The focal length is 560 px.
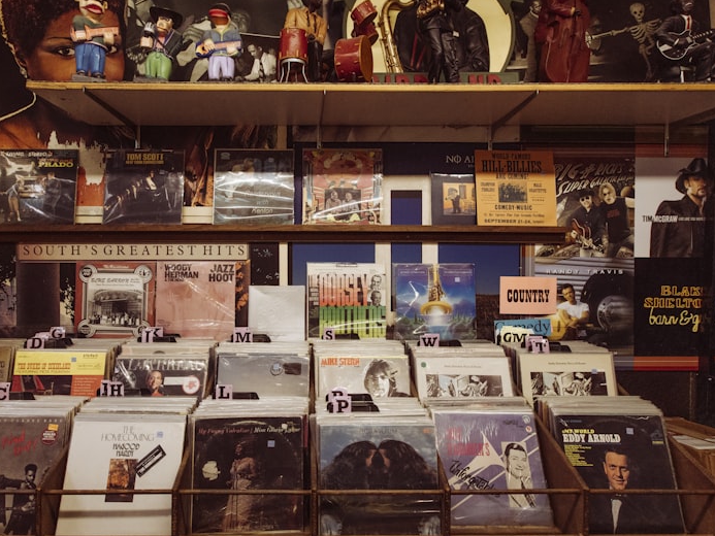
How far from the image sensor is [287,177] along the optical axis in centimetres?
219

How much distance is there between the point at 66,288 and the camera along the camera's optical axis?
6.95ft

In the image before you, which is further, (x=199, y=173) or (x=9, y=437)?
(x=199, y=173)

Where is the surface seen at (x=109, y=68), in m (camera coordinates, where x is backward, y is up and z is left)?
(-2.06, 0.77, 0.96)

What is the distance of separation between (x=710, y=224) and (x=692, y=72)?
1.97 ft

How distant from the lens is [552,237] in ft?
7.41

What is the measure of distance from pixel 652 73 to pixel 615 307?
2.96ft

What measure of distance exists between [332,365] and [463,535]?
0.65 m

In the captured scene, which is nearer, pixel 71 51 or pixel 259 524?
pixel 259 524

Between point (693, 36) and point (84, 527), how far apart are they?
8.32 ft

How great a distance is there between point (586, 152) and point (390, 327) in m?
1.04

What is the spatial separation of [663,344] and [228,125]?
1943mm

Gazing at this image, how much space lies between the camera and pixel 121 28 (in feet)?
6.90

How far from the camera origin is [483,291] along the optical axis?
2.27 meters

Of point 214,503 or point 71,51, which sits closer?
point 214,503

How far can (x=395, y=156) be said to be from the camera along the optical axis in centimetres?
223

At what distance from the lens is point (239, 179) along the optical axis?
2.17 metres

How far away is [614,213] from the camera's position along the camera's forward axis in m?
2.31

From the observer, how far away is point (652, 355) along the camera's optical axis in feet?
7.66

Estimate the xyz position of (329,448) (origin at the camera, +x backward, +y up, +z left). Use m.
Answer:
(-1.59, -0.51, 0.08)

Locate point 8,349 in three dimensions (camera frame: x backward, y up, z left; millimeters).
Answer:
(-1859, -287, 1220)
